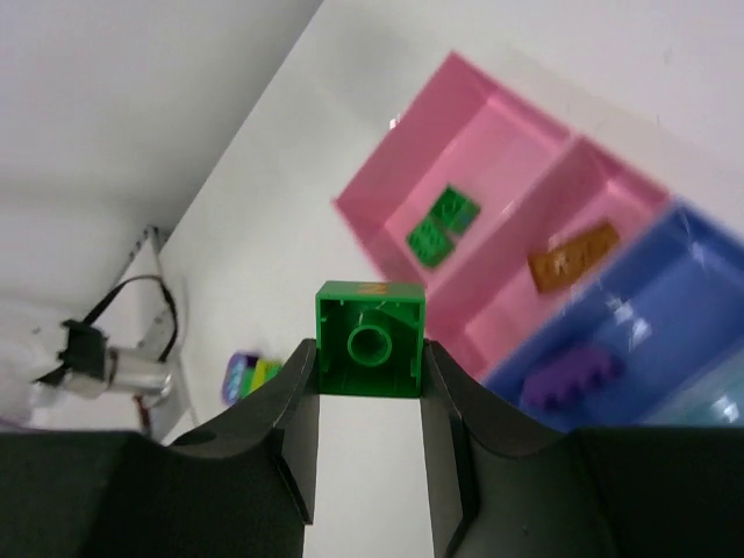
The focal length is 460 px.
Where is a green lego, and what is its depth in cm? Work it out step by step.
Position in the image: (430, 243)
Endpoints: (416, 256), (442, 230)
Apparent size = √((442 - 416)² + (256 - 230)²) = 37 px
True size ≈ 3.3 cm
Depth = focal length · true size / apparent size = 460 · 3.3 / 37 = 41.0 cm
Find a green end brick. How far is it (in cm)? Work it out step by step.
Position in the image: (370, 322)
Endpoints: (316, 337), (422, 341)
Apparent size = √((422 - 316)² + (341 - 337)²) = 106 px
True size ≈ 3.1 cm
Depth = focal length · true size / apparent size = 460 · 3.1 / 106 = 13.5 cm
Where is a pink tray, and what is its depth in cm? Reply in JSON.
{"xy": [543, 185], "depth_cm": 30.1}
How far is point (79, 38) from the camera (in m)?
0.657
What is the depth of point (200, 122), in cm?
81.1
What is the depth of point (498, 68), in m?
0.430
